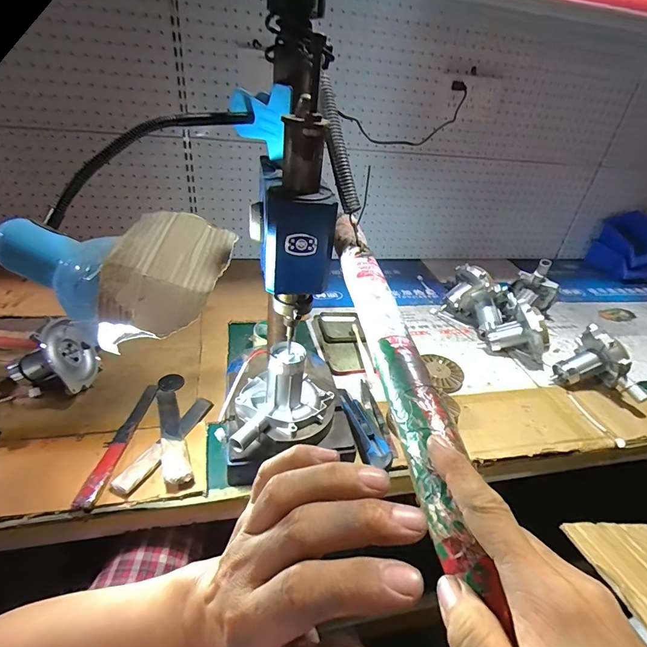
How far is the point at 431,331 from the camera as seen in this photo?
34.82 inches

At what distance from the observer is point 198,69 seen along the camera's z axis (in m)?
0.884

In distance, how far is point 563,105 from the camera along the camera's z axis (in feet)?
3.468

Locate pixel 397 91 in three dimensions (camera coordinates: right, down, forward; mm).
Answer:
(181, -573, 954)

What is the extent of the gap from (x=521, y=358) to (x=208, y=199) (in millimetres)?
938

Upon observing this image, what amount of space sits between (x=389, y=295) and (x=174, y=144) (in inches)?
36.79

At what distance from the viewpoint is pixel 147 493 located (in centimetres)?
47.9

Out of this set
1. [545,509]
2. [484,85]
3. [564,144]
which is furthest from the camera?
[564,144]

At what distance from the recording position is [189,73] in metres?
0.885

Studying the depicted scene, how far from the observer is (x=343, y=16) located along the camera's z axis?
83.6cm

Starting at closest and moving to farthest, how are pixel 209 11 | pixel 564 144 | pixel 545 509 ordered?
pixel 545 509
pixel 209 11
pixel 564 144

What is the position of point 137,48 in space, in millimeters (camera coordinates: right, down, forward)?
(-407, -598, 835)

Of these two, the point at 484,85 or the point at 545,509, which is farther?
the point at 484,85

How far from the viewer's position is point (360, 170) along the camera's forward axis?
104.1cm

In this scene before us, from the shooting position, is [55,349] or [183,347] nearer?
[55,349]

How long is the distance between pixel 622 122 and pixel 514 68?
39.9 cm

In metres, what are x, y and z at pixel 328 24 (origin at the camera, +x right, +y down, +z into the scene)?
(0.010, -0.643, 0.835)

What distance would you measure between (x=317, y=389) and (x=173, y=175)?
837 millimetres

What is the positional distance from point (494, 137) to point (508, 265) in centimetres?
43.3

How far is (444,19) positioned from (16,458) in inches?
46.64

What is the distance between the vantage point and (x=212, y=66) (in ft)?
2.884

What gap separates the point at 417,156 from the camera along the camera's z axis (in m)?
1.055

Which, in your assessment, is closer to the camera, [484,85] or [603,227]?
[484,85]
